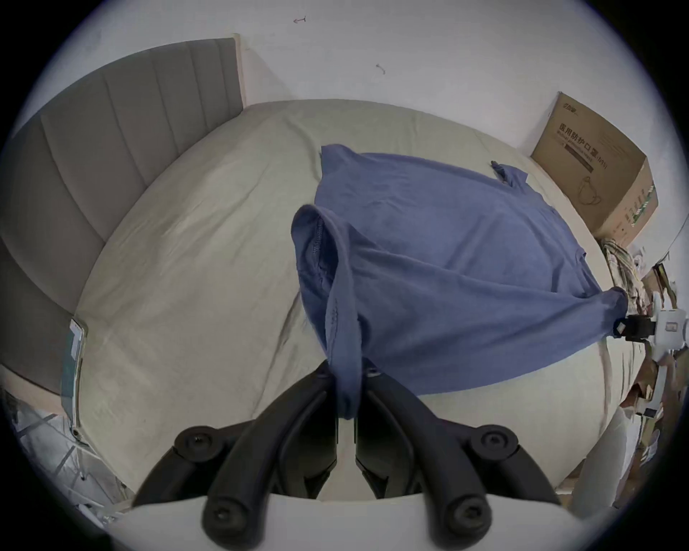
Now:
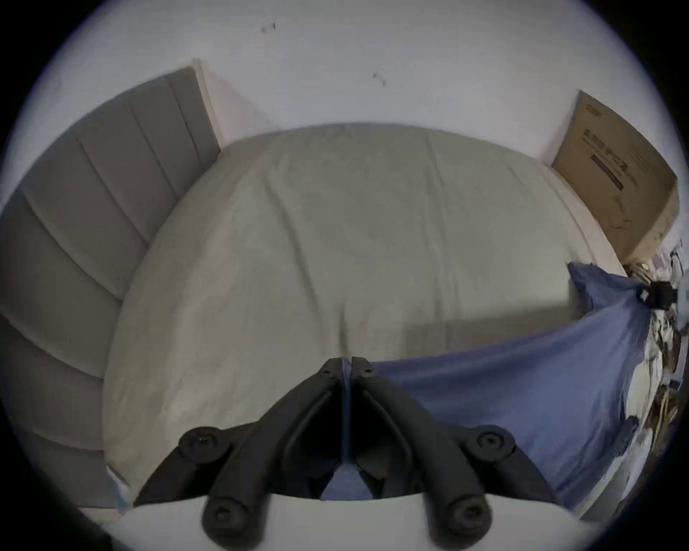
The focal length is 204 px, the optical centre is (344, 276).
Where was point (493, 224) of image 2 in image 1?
[460, 160]
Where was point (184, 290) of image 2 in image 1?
[217, 168]
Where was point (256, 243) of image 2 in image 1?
[283, 145]
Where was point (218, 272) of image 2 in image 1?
[249, 158]
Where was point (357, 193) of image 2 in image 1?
[358, 130]
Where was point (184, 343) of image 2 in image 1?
[211, 192]
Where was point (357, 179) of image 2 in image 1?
[358, 125]
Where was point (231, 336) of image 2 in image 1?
[258, 182]
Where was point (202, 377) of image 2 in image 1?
[223, 207]
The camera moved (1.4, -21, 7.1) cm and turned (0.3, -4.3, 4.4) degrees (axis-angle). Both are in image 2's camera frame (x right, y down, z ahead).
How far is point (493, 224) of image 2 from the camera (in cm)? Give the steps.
Same point in image 1: (460, 160)
Lens distortion: too large to triangulate
Estimated depth ≈ 30.6 cm
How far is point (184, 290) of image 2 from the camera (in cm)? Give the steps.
Same point in image 1: (217, 168)
Lens distortion: too large to triangulate
Estimated depth ≈ 25.7 cm
